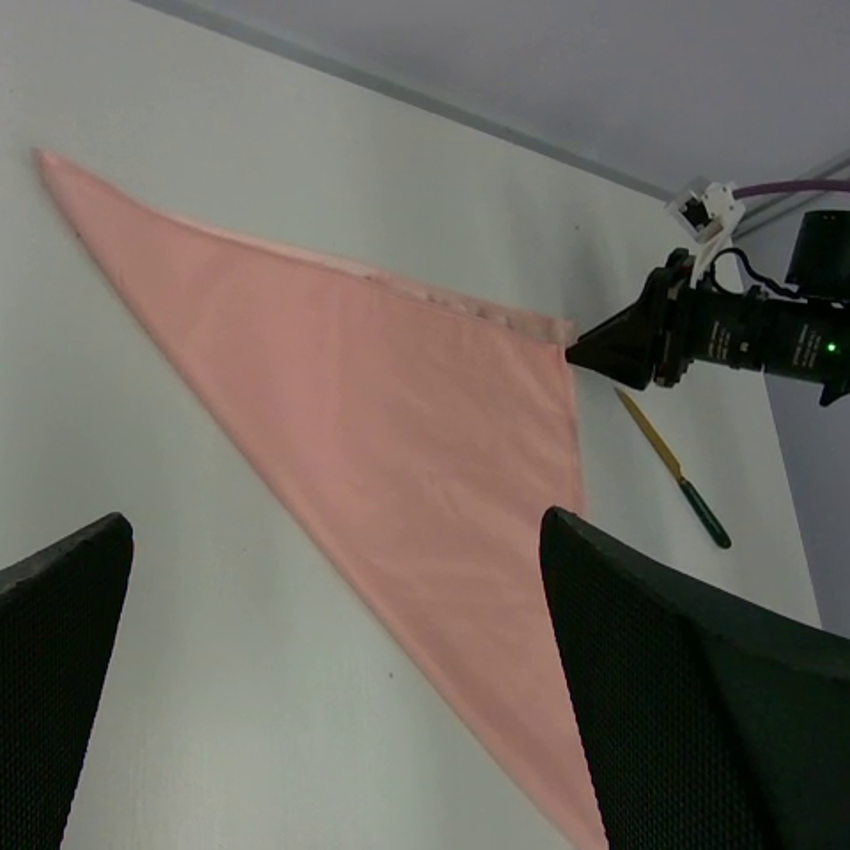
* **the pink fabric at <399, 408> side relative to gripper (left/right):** Right.
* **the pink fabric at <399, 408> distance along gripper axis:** 27.7cm.
